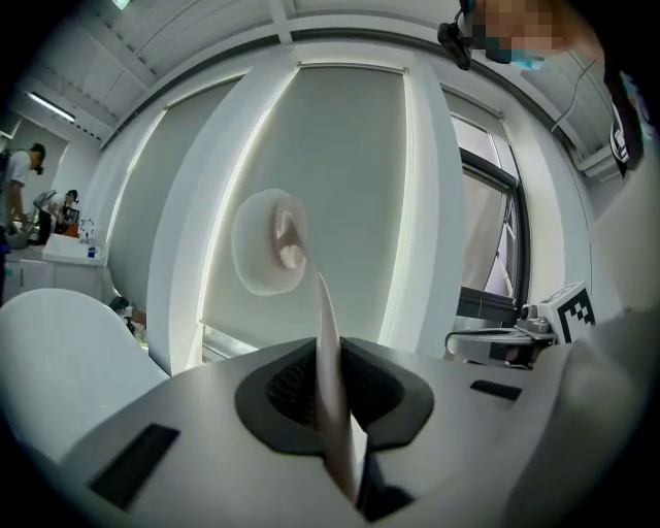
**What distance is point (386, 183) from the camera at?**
59.5 centimetres

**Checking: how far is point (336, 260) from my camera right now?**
58.9 centimetres

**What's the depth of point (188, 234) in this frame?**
50.0 centimetres

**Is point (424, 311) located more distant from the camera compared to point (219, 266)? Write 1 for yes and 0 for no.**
0

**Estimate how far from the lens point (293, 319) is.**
59.0 centimetres

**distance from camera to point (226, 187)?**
62.8 centimetres

